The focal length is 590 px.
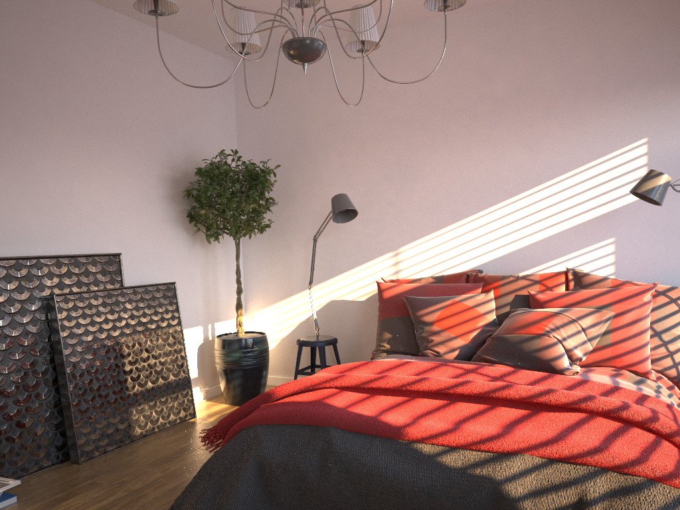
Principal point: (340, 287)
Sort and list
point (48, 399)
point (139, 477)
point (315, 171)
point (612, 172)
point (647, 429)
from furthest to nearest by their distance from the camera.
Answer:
point (315, 171) > point (612, 172) > point (48, 399) > point (139, 477) > point (647, 429)

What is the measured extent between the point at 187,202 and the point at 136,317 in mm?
1157

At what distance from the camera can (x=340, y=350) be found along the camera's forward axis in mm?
4994

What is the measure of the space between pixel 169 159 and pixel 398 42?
1.99 metres

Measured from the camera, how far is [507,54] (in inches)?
165

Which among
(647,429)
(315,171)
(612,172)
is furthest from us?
(315,171)

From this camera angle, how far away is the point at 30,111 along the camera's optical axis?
3.51 m

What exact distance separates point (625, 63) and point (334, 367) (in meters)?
2.78

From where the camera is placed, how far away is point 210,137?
4.97m

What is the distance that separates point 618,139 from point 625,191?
13.7 inches

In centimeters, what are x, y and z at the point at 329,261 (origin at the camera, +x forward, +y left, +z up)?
(497, 9, 22)

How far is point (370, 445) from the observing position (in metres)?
2.39

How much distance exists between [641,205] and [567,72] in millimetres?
1040

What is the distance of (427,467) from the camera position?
2.26 meters

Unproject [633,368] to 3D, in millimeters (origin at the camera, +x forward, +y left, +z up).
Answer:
(3212, -1602, -445)

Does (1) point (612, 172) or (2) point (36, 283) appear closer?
(2) point (36, 283)

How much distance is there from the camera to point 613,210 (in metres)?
3.96

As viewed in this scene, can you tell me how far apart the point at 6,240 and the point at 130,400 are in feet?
4.10

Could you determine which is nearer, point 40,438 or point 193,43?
point 40,438

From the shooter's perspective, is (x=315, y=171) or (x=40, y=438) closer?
(x=40, y=438)

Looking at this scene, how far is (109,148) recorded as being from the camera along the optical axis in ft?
13.2

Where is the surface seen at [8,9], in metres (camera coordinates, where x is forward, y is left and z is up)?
(3.39, 1.91, 1.60)

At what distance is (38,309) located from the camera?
3.44m
